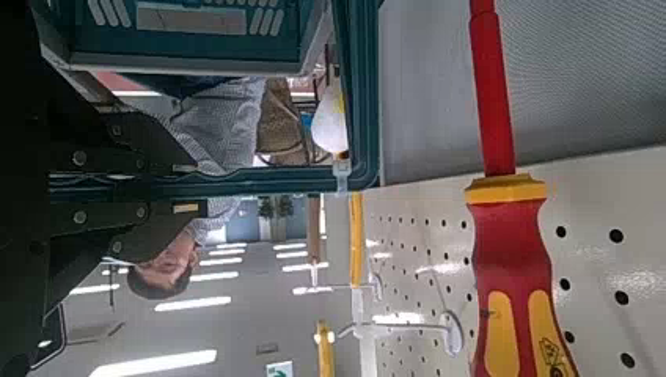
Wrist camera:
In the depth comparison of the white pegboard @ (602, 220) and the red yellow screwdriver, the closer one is the red yellow screwdriver.
